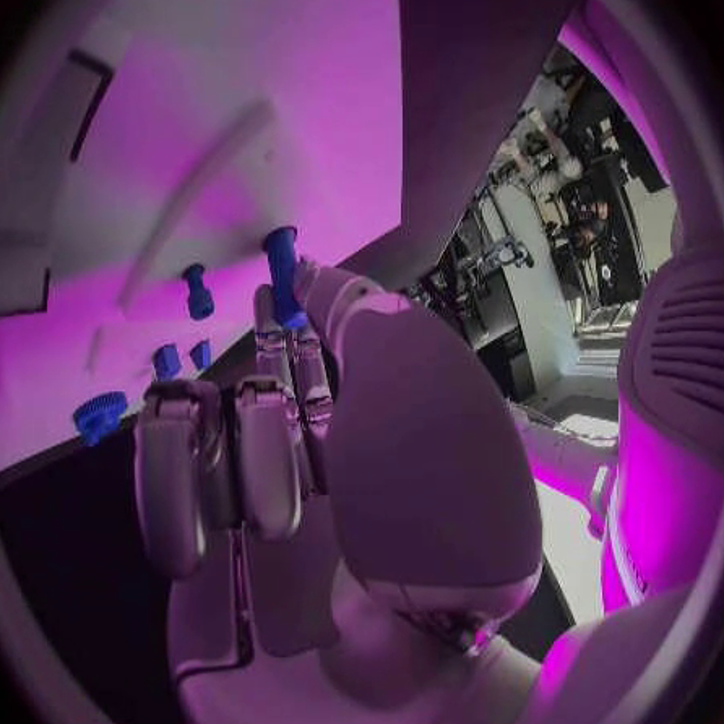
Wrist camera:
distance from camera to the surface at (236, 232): 8.7 cm
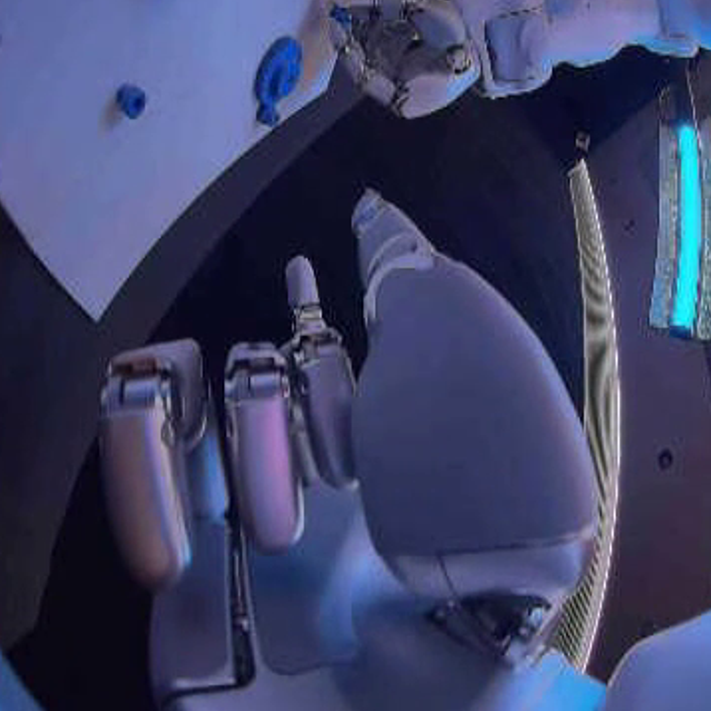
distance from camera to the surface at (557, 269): 150.3 cm
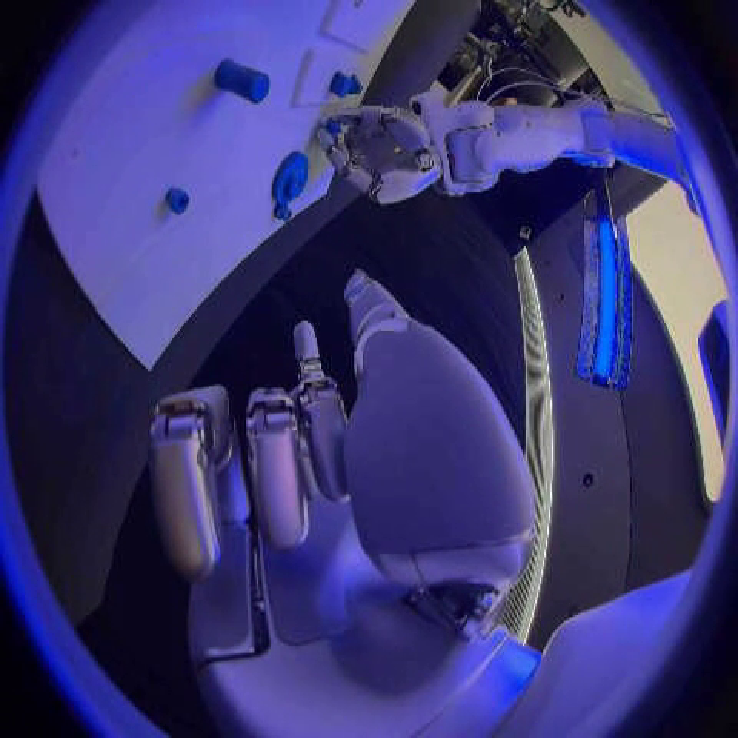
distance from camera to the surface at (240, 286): 28.4 cm
